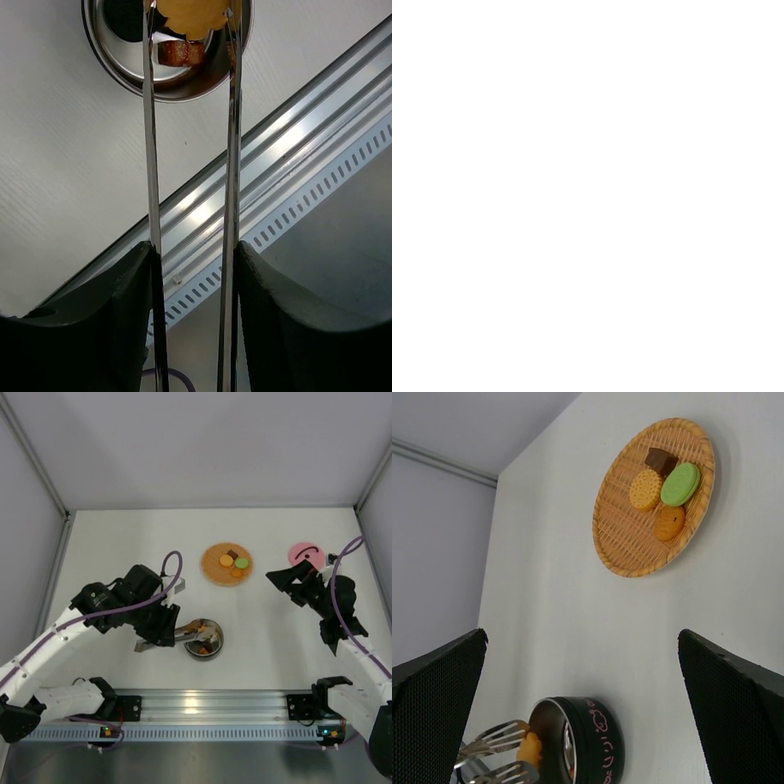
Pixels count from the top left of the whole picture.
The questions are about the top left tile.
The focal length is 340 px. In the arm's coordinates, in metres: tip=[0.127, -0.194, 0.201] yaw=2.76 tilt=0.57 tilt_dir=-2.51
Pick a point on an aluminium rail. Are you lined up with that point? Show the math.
Aluminium rail: pixel (315, 127)
Where the gripper would land: (130, 152)
Error right in the image ≈ 0.203 m
Error up in the image ≈ 0.012 m
Image right, in the arm's axes = (cos(yaw), sin(yaw)) = (cos(2.76), sin(2.76)) = (-0.928, 0.372)
Image up, in the arm's axes = (-sin(yaw), cos(yaw)) = (-0.372, -0.928)
Move = error right × image right + error up × image up = 0.203 × (-0.928, 0.372) + 0.012 × (-0.372, -0.928) = (-0.193, 0.064) m
Target = tip + move = (0.127, -0.194) + (-0.193, 0.064) = (-0.066, -0.130) m
Distance to move = √((-0.193)² + 0.064²) = 0.203 m
Lined up (within 0.02 m)? 0.203 ≥ 0.02, so no
